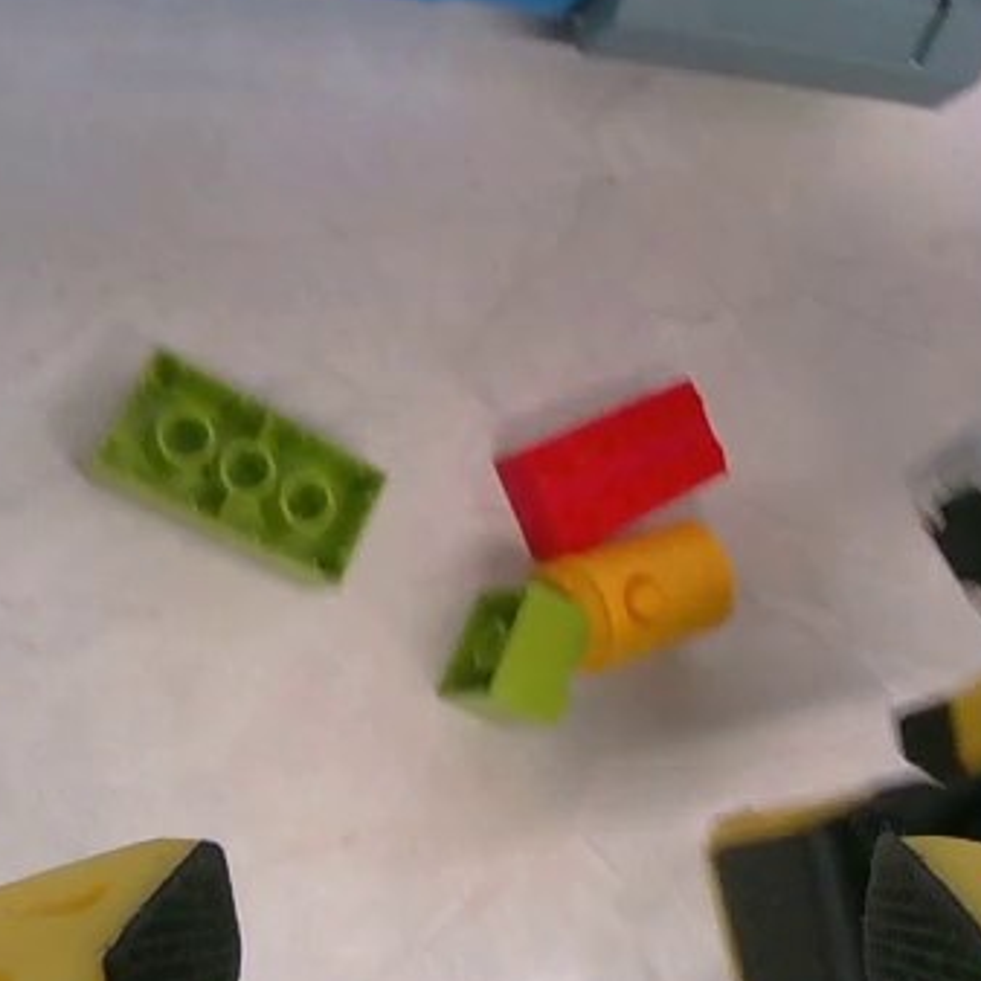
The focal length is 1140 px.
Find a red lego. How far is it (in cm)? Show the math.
Position in the image: (599, 477)
Endpoints: (592, 421), (635, 520)
Size in pixels = √((635 - 592)² + (520 - 421)²) = 108 px
Actual size ≈ 3.0 cm
Depth = focal length × actual size / size in pixels = 1140 × 3.0 / 108 = 31.7 cm
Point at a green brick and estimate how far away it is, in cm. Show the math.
Position in the image: (198, 448)
Endpoints: (123, 411), (362, 531)
Size in pixels = √((362 - 123)² + (531 - 411)²) = 267 px
Actual size ≈ 6.2 cm
Depth = focal length × actual size / size in pixels = 1140 × 6.2 / 267 = 26.5 cm
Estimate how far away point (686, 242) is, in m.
0.38
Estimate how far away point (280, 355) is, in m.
0.30
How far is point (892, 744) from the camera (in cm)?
38.2
